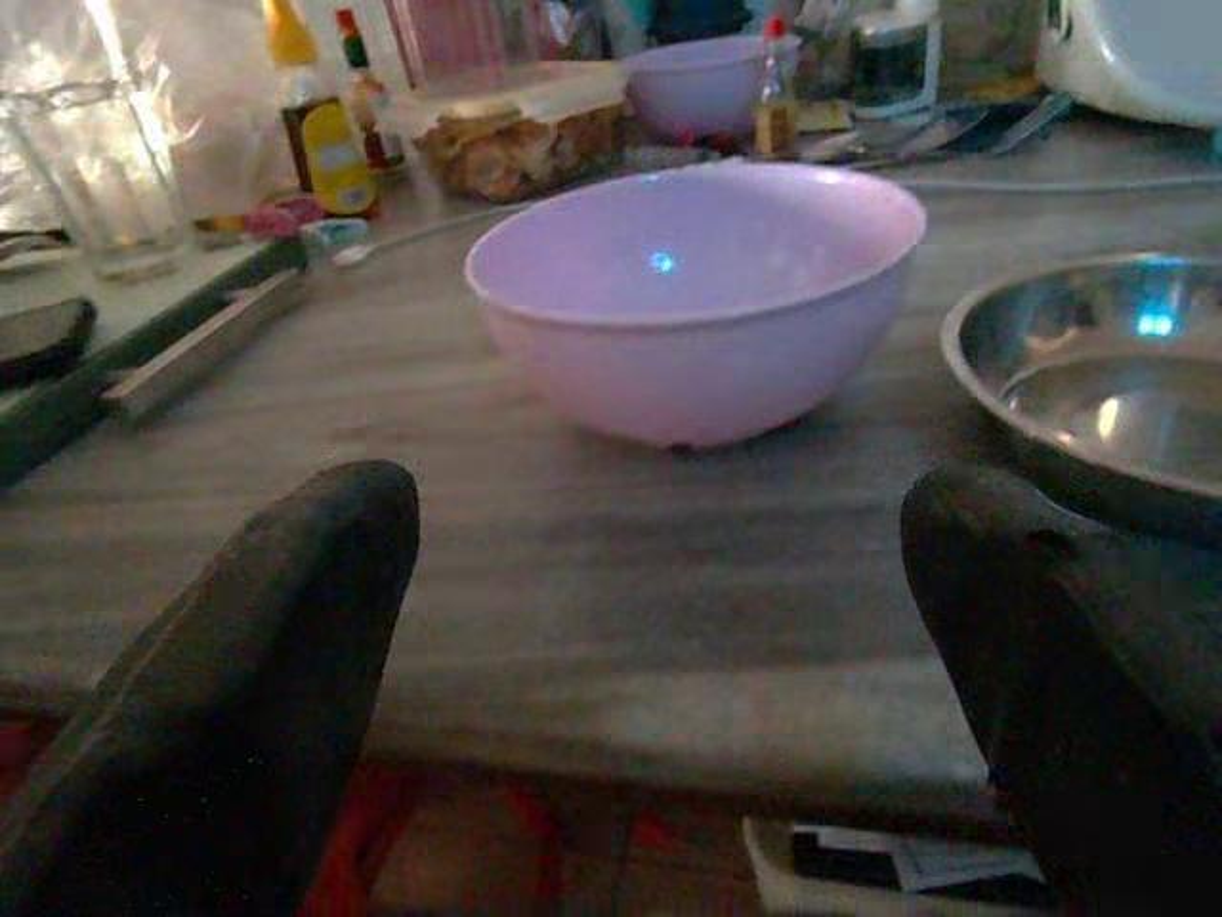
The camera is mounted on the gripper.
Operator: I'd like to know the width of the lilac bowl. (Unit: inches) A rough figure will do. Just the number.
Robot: 5
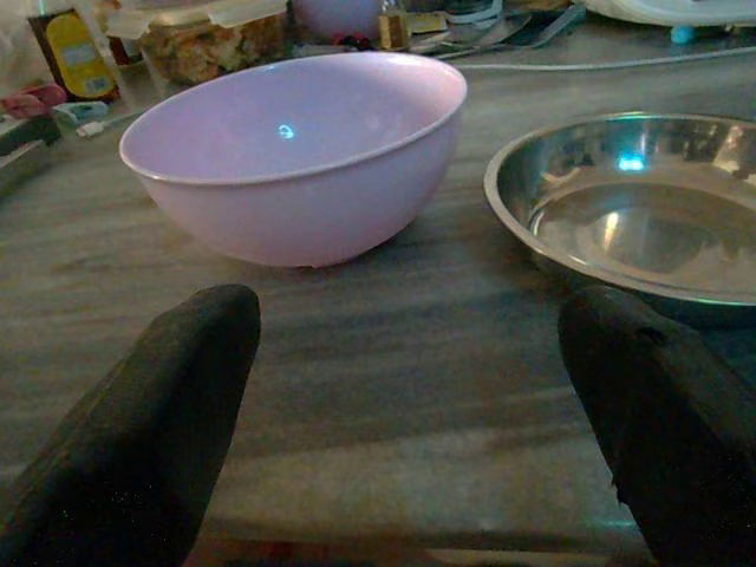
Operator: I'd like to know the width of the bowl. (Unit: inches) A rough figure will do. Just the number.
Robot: 5
